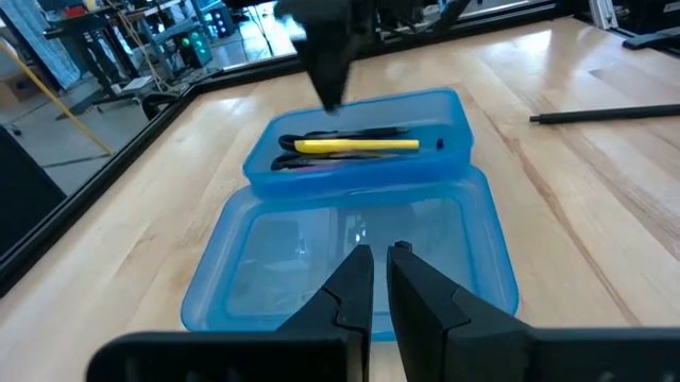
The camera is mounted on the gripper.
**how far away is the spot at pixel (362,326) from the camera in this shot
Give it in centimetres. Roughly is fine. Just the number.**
6

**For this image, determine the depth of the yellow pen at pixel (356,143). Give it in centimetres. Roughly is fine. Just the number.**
36

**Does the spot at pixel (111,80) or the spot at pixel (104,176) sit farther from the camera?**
spot at pixel (111,80)

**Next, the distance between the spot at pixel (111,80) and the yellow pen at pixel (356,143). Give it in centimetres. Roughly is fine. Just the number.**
442

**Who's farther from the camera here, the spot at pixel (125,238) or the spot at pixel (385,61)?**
spot at pixel (385,61)

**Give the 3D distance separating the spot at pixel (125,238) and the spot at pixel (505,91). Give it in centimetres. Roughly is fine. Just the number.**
47

